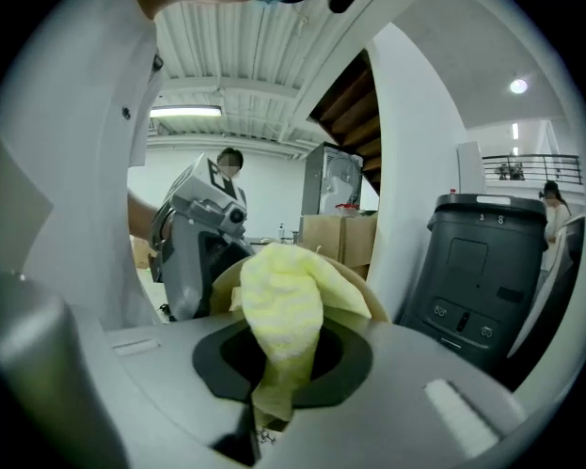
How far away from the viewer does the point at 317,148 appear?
150.6 centimetres

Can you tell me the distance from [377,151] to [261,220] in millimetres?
2547

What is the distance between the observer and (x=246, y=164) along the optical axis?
9.571 ft

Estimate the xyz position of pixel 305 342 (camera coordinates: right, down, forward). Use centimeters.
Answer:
(0.7, 6.2, 7.0)

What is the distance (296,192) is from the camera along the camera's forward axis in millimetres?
3270

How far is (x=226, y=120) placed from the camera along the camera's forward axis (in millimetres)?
2095

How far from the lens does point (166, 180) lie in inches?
98.09

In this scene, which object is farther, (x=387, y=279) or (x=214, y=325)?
(x=387, y=279)

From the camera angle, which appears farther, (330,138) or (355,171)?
(330,138)

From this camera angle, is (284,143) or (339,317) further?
(284,143)

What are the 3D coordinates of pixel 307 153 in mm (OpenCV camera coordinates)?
(312, -1751, 2818)

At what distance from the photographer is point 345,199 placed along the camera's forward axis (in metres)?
1.51

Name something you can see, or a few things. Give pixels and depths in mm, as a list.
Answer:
- pale yellow cloth (281, 320): 71 mm

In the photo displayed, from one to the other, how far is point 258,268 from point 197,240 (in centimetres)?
6.3

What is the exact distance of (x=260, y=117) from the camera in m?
2.03

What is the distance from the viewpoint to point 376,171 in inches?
83.50

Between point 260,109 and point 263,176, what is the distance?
55.76 inches

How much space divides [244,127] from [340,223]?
9.608 feet
